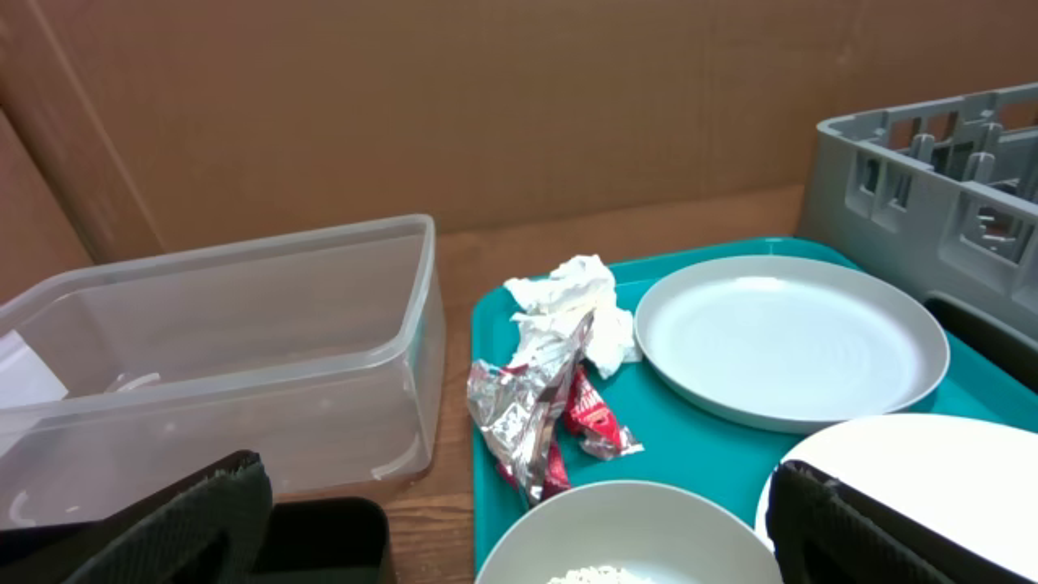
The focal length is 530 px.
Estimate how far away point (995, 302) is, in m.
0.304
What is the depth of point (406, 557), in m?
0.267
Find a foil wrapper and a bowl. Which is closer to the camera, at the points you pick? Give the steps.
Foil wrapper: pixel (516, 395), depth ≈ 29.3 cm
Bowl: pixel (636, 526), depth ≈ 22.8 cm
Comparison: 22.8 < 29.3
Answer: bowl
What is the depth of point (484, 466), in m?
0.288
